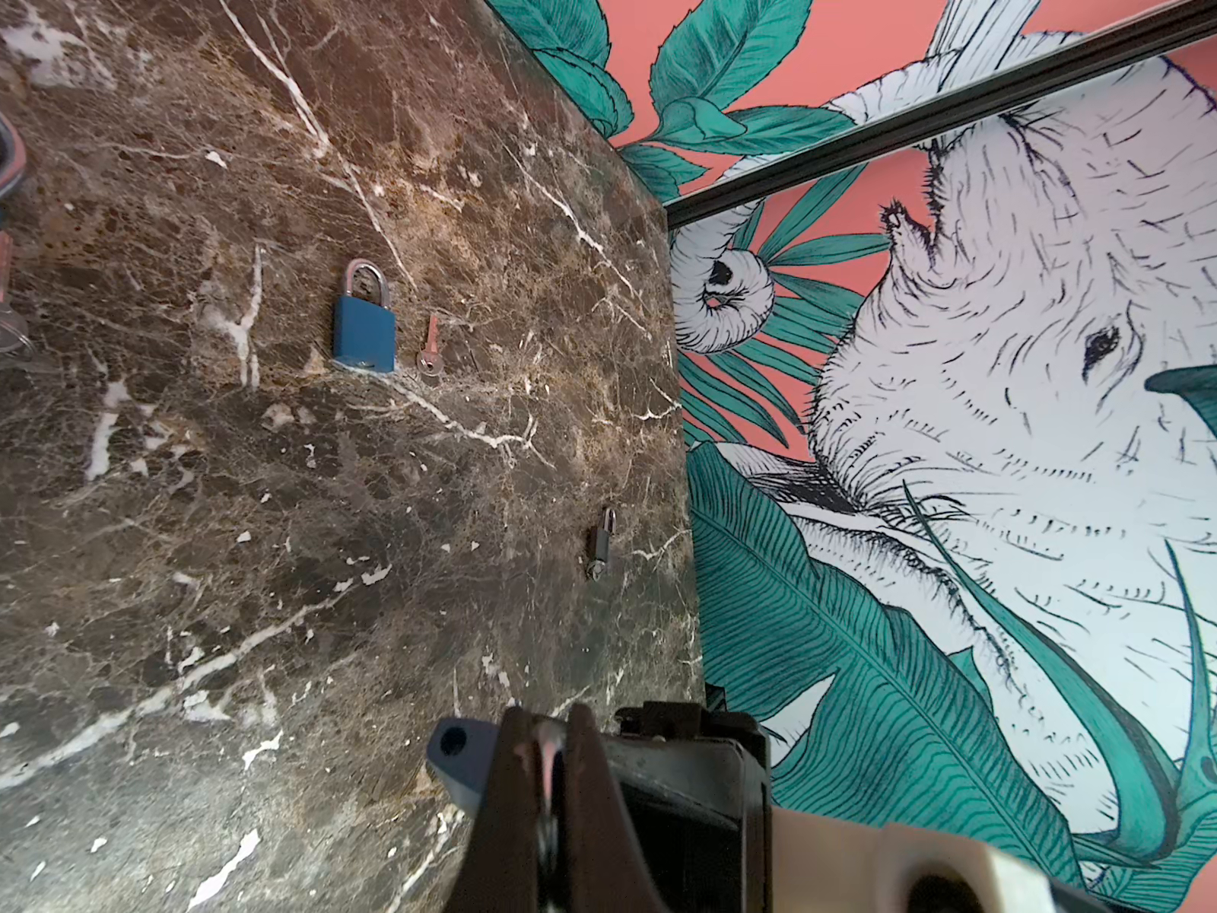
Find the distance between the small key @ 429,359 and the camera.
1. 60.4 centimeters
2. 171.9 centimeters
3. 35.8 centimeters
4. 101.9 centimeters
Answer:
3
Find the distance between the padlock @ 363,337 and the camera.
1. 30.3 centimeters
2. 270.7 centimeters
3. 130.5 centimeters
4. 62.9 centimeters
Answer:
1
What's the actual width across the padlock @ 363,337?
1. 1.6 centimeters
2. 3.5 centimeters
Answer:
2
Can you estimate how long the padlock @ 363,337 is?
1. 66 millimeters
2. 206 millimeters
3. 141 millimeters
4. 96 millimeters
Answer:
1
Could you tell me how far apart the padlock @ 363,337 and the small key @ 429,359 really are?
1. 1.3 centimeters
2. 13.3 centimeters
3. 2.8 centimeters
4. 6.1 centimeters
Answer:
4
